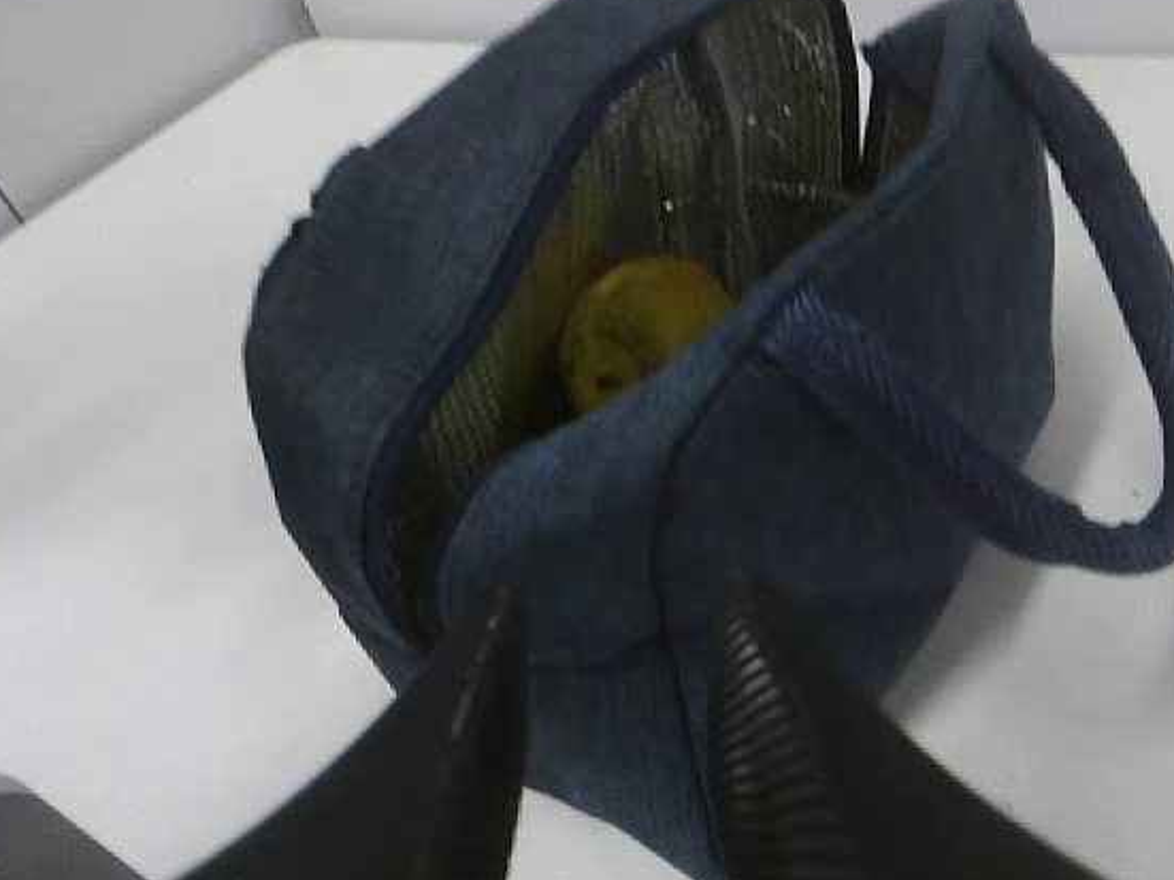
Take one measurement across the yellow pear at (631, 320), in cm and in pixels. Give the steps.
Physical size ≈ 6.0 cm
Opposite edges: (562, 372), (704, 266)
Apparent size = √((704 - 562)² + (372 - 266)²) = 177 px
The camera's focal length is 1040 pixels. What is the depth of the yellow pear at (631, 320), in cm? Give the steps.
Depth = focal length · physical size / apparent size = 1040 · 6.0 / 177 = 35.3 cm
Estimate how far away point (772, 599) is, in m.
0.113
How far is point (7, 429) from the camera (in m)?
0.590
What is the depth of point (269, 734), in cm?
38.7
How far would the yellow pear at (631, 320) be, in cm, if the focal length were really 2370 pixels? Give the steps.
Depth = focal length · physical size / apparent size = 2370 · 6.0 / 177 = 80.3 cm
